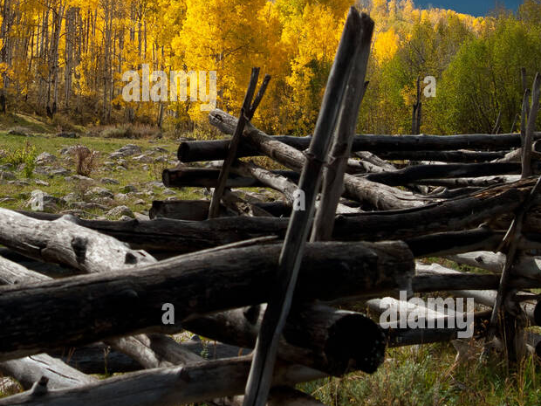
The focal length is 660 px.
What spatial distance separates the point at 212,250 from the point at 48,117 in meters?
35.2

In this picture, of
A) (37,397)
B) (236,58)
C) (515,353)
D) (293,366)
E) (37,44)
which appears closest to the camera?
(37,397)

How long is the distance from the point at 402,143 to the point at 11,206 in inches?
256

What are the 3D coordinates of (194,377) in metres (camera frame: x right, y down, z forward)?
(-0.35, 0.77, 3.02)

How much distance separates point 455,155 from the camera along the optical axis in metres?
10.5

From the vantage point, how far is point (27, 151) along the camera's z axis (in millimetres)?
16439

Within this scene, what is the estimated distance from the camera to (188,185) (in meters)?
6.24

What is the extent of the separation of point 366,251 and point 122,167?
1540 centimetres

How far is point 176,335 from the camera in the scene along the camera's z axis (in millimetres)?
6901

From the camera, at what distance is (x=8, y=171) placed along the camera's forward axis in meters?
14.1

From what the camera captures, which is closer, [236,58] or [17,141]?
[17,141]

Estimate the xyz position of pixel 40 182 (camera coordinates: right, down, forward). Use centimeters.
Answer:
(-494, -43, 1371)

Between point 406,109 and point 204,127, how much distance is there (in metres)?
11.9

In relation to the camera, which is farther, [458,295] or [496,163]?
[496,163]

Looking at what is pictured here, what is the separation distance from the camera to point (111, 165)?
17957mm

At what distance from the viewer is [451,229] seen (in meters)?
5.37

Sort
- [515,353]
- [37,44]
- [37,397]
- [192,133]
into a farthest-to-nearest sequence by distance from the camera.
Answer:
[37,44], [192,133], [515,353], [37,397]

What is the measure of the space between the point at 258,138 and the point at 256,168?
64 cm

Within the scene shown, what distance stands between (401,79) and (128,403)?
36771 mm

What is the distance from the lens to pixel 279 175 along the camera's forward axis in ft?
22.5

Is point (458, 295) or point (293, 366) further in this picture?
point (458, 295)

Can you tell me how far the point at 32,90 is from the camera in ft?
132

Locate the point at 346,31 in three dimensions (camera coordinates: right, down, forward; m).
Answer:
(0.31, -0.71, 2.76)
